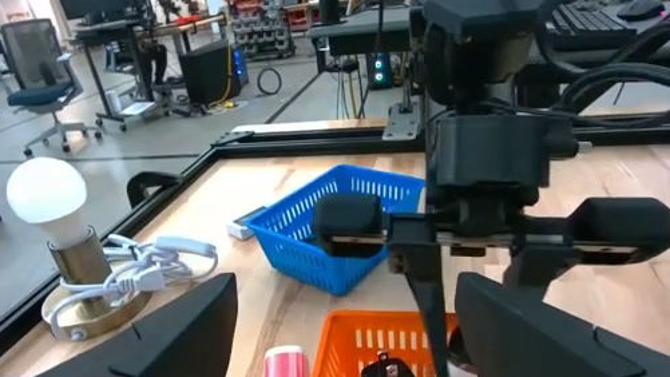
- Which object is closer to the gripper's fingertips in 3D space, the white bulb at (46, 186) or the pink charger?
1. the pink charger
2. the white bulb
- 1. the pink charger
- in this photo, which way does the white bulb have to slide to end up at the orange tray at (361, 330): right or left?
1. left
2. right
- 2. right
- The orange tray at (361, 330) remains still. In the picture, must the white bulb travel down or up to get to it?
1. up
2. down
- 2. down
